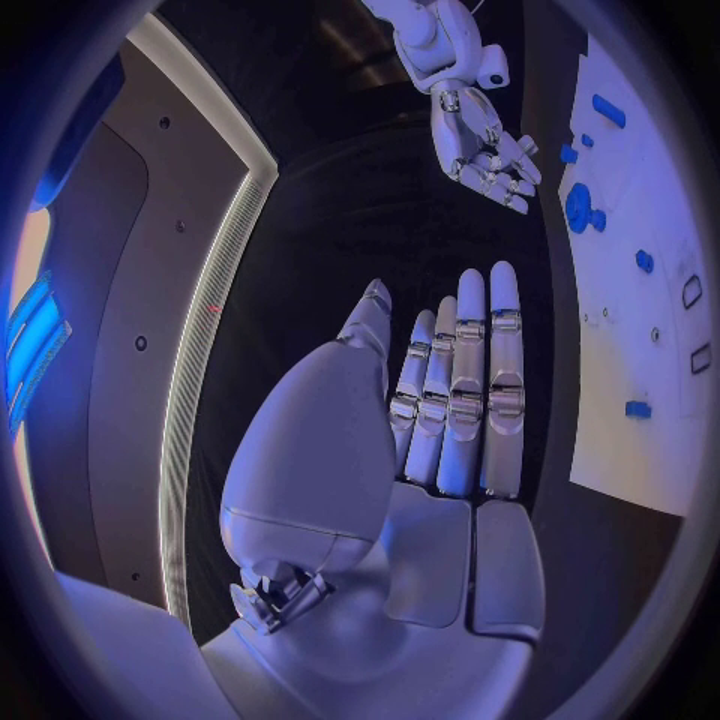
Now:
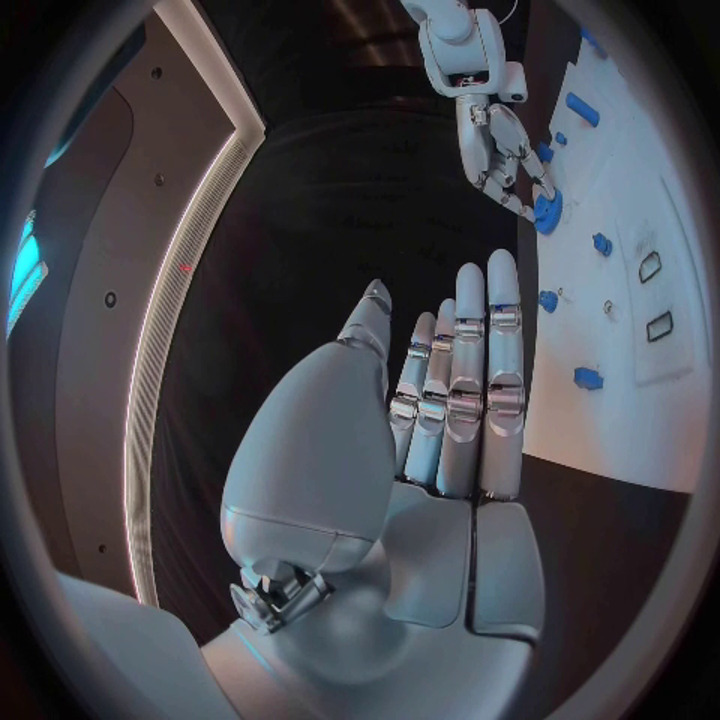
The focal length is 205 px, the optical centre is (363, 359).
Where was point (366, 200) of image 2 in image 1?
[386, 225]
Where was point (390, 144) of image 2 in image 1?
[403, 163]
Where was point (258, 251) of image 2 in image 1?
[283, 288]
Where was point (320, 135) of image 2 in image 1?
[332, 164]
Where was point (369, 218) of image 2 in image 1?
[391, 243]
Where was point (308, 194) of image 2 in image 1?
[327, 225]
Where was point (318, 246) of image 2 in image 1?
[342, 278]
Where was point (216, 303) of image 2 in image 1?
[245, 342]
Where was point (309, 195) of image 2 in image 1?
[328, 227]
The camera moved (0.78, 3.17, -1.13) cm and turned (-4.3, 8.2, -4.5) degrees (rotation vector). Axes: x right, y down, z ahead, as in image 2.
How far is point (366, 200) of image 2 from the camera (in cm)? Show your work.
Same point in image 1: (386, 225)
Lens distortion: too large to triangulate
Depth by eye ~ 64.7 cm
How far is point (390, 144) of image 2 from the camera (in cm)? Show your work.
Same point in image 1: (403, 163)
Lens distortion: too large to triangulate
Depth by eye ~ 67.9 cm
